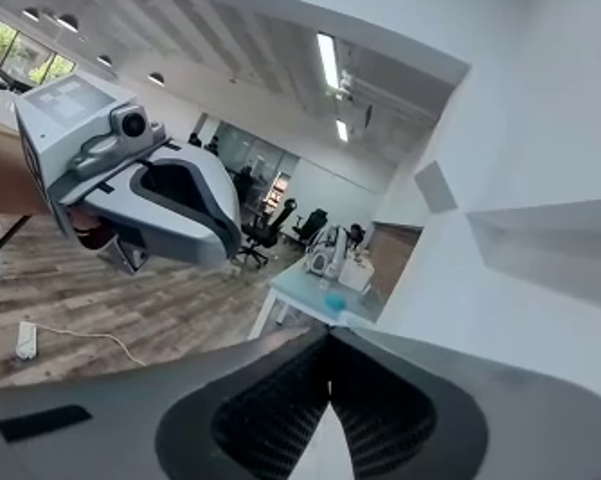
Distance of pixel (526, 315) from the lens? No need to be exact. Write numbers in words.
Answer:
twenty-two inches
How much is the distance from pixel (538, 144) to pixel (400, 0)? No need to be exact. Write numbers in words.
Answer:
thirty-eight inches
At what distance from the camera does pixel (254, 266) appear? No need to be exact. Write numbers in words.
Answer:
one hundred fifty inches
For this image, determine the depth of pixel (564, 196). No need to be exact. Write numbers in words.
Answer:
fifteen inches
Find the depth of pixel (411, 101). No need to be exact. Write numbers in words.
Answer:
one hundred two inches
